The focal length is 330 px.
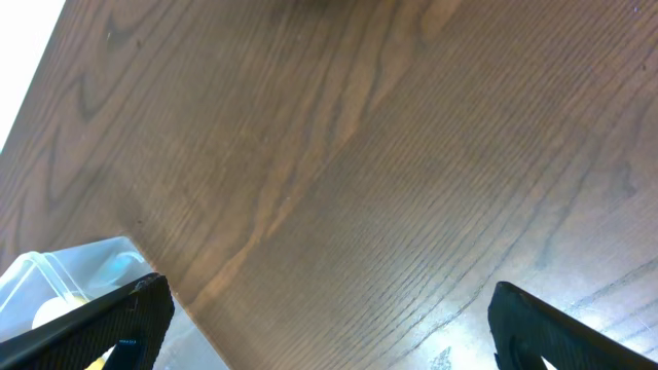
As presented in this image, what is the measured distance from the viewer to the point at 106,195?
38.3cm

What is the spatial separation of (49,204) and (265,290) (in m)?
0.309

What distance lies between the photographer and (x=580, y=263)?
0.797 feet

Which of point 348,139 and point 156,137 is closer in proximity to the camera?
point 348,139

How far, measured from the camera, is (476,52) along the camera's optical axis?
0.248m

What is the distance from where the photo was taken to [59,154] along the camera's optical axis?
0.398 meters

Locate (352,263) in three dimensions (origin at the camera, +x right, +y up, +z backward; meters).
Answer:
(0.023, -0.072, -0.299)

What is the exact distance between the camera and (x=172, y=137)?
344mm

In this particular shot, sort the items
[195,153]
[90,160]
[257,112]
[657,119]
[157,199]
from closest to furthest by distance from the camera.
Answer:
[657,119], [257,112], [195,153], [157,199], [90,160]

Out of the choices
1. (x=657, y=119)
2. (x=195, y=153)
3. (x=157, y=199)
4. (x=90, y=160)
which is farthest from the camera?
(x=90, y=160)

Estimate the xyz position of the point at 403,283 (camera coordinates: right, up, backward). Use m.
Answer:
(0.067, -0.086, -0.287)

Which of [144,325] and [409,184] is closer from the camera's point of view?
[144,325]

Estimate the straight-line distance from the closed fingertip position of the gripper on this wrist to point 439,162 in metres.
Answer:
0.200

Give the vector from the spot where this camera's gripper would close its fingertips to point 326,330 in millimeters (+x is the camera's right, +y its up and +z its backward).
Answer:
(1, -105, -221)

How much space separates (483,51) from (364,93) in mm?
93

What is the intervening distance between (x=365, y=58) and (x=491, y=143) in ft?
0.394

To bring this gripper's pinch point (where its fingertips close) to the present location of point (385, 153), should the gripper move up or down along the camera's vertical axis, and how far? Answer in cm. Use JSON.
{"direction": "up", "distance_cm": 6.0}

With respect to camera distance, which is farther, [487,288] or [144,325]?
[487,288]

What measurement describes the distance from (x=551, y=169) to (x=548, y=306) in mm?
205

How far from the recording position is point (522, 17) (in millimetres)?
236

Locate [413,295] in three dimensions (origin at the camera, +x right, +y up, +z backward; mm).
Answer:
(75, -96, -285)

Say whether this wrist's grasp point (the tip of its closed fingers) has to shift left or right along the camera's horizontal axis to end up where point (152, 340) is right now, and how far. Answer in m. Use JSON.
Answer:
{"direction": "left", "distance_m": 0.046}

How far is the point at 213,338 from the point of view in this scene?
0.360 metres

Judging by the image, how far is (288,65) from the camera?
0.295 m

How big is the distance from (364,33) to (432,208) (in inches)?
6.01

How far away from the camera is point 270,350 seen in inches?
13.33

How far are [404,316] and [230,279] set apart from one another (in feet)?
0.576
